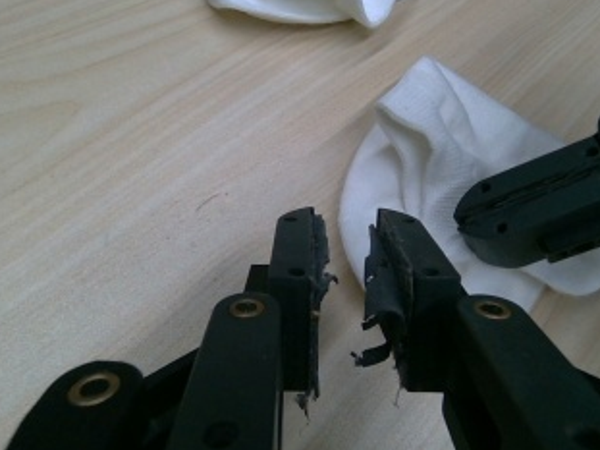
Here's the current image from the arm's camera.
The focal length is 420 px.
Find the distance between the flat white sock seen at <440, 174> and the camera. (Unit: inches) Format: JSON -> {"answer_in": 5.1}
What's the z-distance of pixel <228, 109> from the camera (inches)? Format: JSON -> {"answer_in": 6.2}
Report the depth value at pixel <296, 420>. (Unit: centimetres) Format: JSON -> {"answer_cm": 11.2}
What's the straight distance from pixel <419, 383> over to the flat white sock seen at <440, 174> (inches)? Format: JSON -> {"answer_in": 3.0}
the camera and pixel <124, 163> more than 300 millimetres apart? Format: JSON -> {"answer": false}
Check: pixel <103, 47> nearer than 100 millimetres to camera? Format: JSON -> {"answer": false}
